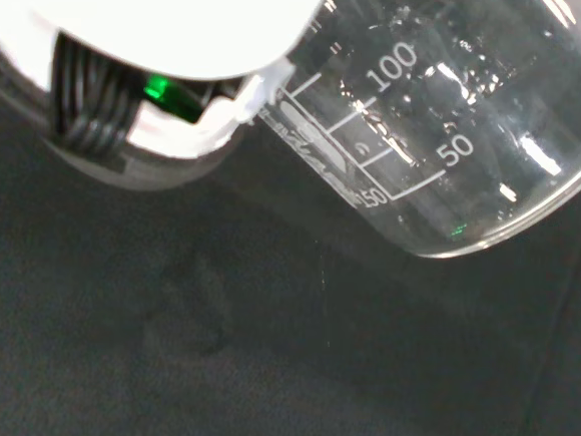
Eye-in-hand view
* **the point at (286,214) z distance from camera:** 29.5 cm.
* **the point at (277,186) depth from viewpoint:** 29.3 cm.
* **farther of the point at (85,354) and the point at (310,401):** The point at (310,401).
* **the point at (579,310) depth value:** 37.5 cm.
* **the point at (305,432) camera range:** 29.7 cm.
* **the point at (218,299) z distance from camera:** 28.0 cm.
